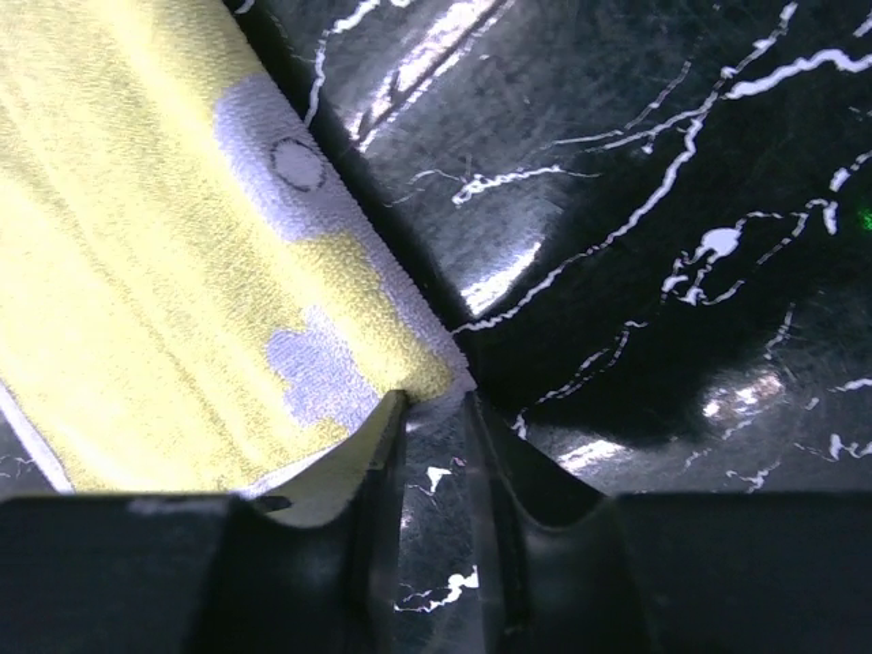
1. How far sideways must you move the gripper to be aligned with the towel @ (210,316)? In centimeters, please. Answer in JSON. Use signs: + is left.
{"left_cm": 7.3}
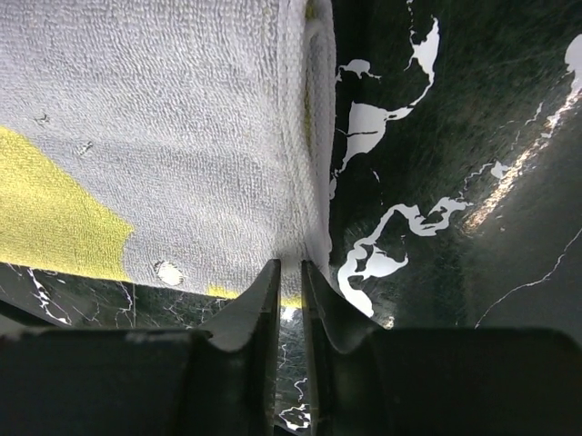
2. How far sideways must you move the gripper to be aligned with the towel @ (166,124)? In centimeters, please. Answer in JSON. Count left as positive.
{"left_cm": 4.1}
